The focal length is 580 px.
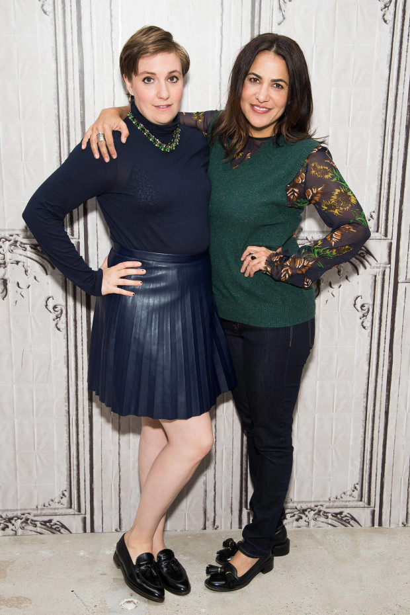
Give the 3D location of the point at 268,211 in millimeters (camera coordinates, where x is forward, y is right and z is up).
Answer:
(1848, 202, 304)

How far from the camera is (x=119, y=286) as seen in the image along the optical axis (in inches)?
74.6

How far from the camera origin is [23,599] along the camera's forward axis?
2.03 metres

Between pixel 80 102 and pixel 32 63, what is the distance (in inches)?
8.1

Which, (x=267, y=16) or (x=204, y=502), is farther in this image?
(x=204, y=502)

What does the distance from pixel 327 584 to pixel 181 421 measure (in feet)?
2.78

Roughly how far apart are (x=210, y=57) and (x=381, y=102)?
2.14ft

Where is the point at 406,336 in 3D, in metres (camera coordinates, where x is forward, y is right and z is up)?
(2.37, 0.81, -0.12)

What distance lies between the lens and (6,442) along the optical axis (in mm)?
2354

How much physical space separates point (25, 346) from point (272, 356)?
3.23ft

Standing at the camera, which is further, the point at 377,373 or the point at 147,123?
the point at 377,373

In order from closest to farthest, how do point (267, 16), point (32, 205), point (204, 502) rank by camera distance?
point (32, 205) < point (267, 16) < point (204, 502)

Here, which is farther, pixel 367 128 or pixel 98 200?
pixel 367 128

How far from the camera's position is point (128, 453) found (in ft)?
7.83

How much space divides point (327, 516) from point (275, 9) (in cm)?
201

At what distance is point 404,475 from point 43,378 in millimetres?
1560

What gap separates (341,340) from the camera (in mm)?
2365

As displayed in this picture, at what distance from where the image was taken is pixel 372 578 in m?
2.17

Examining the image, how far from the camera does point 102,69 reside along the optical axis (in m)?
2.07

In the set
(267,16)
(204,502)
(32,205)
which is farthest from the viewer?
(204,502)

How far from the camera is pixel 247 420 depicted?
7.12 ft

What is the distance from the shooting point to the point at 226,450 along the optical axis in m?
2.43

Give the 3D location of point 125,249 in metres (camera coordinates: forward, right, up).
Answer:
(1.88, -0.26, 0.19)
